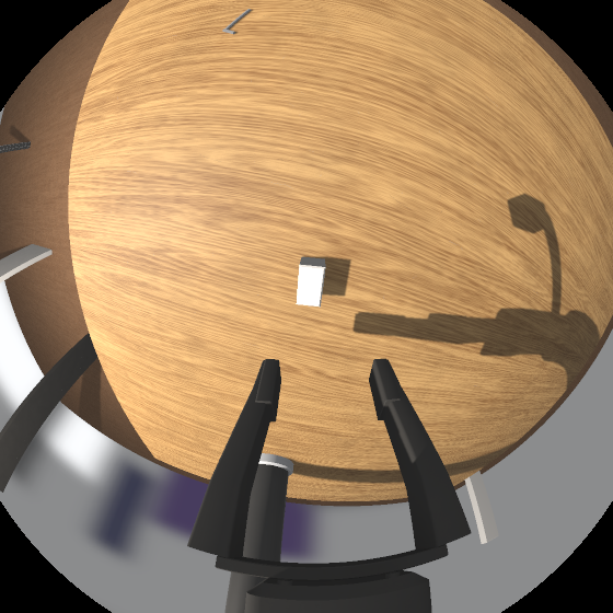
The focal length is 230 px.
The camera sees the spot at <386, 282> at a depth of 187mm.
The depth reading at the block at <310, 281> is 166mm.
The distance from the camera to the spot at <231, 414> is 295mm.
